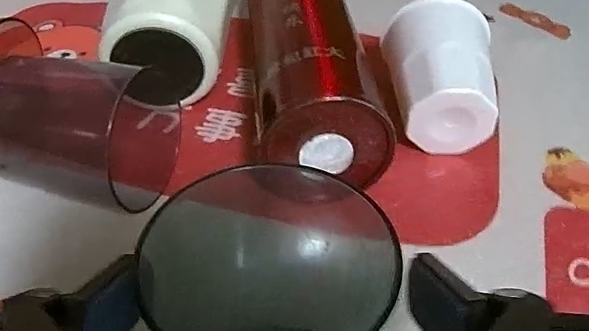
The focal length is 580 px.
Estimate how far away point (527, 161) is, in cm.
29.4
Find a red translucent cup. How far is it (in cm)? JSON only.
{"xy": [62, 127], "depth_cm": 24.5}
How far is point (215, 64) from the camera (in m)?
0.32
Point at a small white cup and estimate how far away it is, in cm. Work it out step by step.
Position in the image: (438, 44)
Edges: (393, 80), (492, 70)
Apparent size = √((492 - 393)² + (80 - 70)²) = 100 px
Real size ≈ 5.2 cm
Depth = focal length · real size / apparent size = 580 · 5.2 / 100 = 30.2 cm
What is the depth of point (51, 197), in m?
0.28
